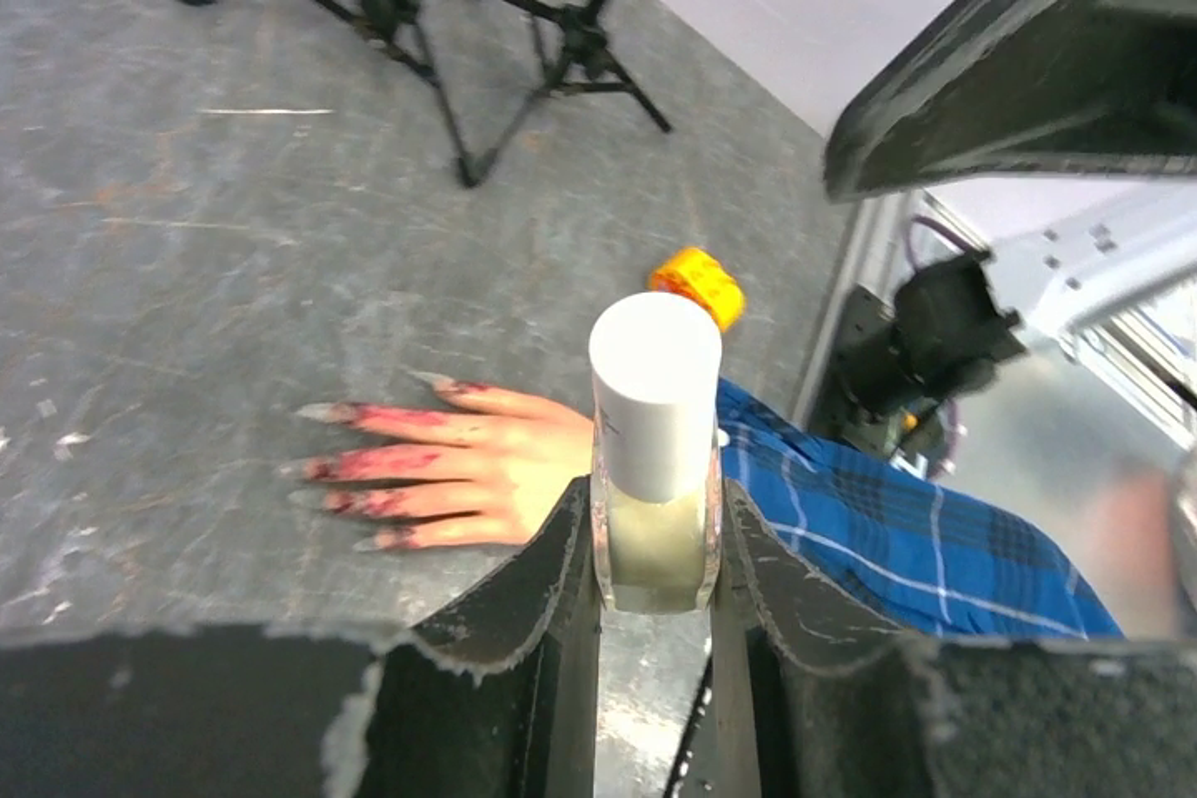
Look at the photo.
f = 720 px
Q1. What's the actual width across the white cap? (in cm) Answer in a sentence.
A1. The physical width of the white cap comes out to 1.4 centimeters.

Q2. the depth at the white cap? (in cm) Answer in a sentence.
A2. The camera is separated from the white cap by 8.3 centimeters.

